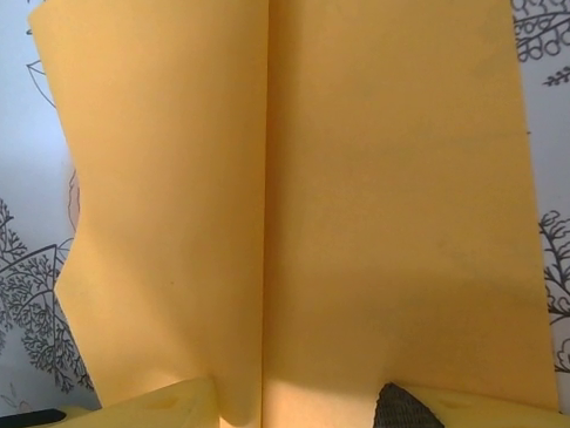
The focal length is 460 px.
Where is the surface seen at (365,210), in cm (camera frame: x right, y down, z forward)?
(1.4, -0.1, 8.1)

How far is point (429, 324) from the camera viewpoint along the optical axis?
0.08m

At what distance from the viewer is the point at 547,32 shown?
0.06 meters

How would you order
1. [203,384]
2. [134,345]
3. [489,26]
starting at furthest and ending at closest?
[134,345] → [203,384] → [489,26]

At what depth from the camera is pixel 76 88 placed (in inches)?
3.95

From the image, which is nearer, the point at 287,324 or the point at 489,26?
the point at 489,26

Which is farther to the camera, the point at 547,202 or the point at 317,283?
the point at 317,283

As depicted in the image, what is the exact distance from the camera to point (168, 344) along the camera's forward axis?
103mm

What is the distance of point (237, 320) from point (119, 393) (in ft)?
0.15

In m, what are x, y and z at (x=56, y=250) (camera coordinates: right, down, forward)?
(-0.061, 0.010, 0.124)

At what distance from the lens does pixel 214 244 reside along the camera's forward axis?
0.299 feet

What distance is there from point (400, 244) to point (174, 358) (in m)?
0.06

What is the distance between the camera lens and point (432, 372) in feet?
0.27

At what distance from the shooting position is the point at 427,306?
7.9cm

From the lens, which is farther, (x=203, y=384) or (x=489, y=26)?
(x=203, y=384)

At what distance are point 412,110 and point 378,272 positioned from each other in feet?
0.10

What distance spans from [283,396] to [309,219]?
42mm

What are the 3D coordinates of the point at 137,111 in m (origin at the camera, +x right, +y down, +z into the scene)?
(-0.029, -0.020, 0.093)

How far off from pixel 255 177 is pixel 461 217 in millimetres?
37

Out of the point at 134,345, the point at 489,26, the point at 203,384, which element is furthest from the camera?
the point at 134,345

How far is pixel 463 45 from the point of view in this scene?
0.220 ft

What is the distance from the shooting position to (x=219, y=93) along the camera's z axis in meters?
0.08

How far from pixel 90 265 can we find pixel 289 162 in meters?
0.06
